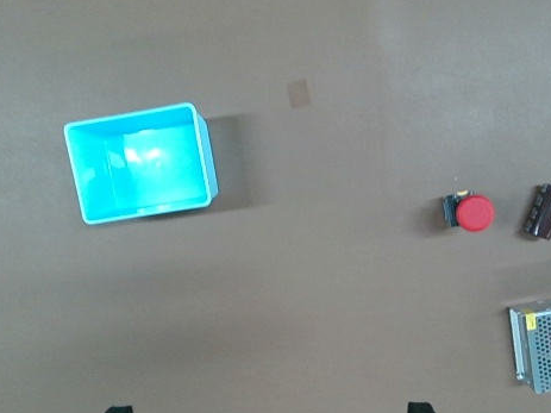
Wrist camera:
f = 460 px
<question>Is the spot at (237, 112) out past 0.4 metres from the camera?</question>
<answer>Yep</answer>
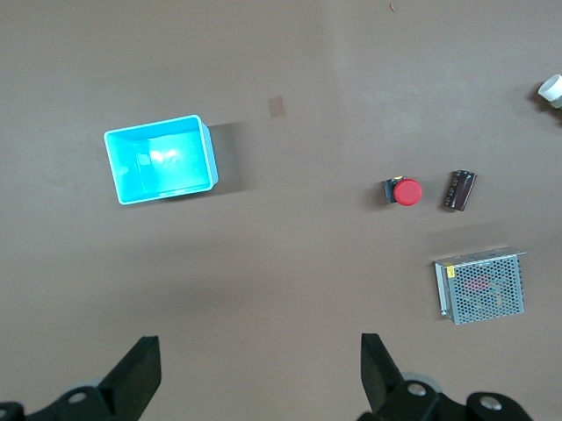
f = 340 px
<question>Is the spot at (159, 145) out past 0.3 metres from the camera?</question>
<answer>Yep</answer>
